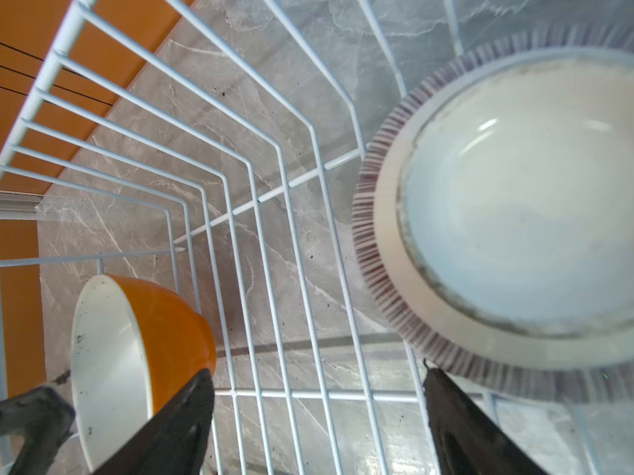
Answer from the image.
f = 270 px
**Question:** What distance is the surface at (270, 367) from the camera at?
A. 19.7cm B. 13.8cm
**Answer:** A

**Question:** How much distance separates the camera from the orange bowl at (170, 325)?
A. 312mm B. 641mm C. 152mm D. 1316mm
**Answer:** C

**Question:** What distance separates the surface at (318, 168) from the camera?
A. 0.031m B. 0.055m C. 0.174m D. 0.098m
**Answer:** C

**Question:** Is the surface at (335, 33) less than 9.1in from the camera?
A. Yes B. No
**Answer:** A

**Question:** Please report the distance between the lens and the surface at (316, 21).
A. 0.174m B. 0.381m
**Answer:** A

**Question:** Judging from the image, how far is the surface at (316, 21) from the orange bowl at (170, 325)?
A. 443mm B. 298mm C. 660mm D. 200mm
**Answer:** D

